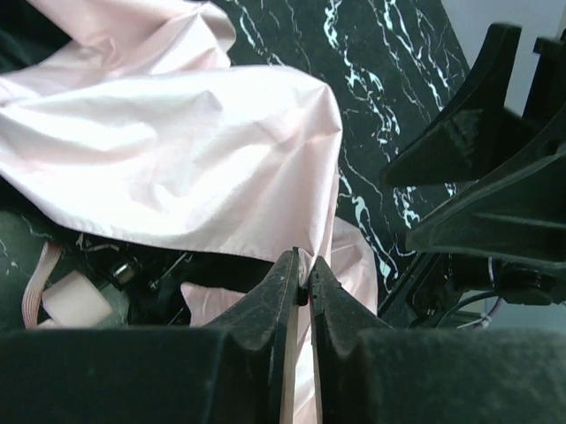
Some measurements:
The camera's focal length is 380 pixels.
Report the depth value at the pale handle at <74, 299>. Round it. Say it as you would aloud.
Eight inches.
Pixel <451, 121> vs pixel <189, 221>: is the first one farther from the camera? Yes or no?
Yes.
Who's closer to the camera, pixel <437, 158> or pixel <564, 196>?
Pixel <564, 196>.
